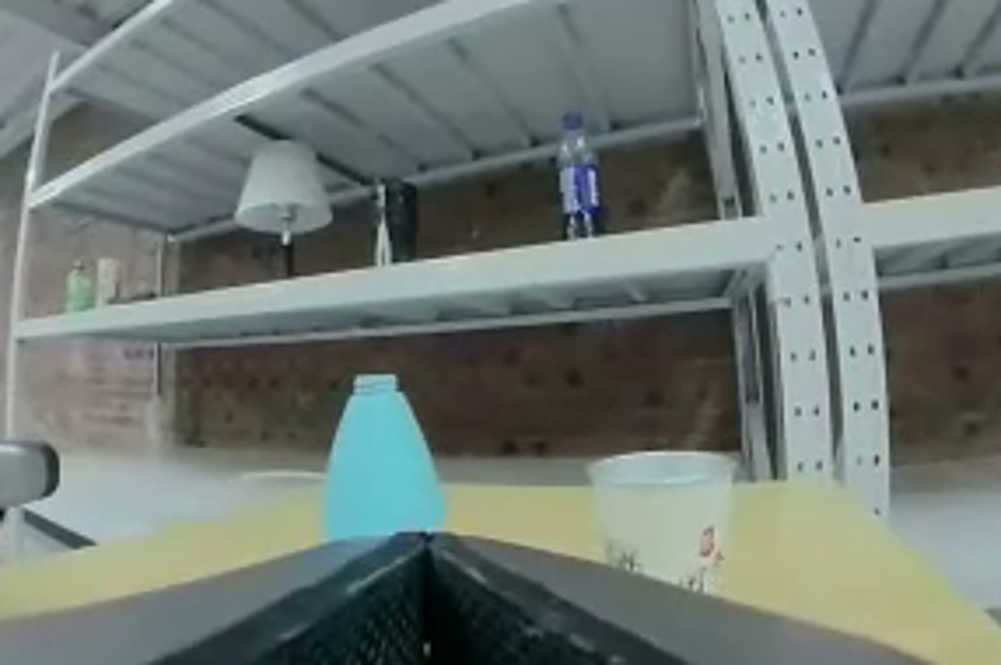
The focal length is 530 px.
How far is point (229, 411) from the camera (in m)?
1.78
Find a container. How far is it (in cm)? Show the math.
Pixel: (379, 453)
Endpoints: (330, 458), (432, 458)
Span in pixels = 432 − 330 = 102 px
Actual span ≈ 6.0 cm
Distance = focal length × actual span / span in pixels = 530 × 6.0 / 102 = 31.2 cm
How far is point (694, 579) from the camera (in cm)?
22.0
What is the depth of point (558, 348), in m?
1.28
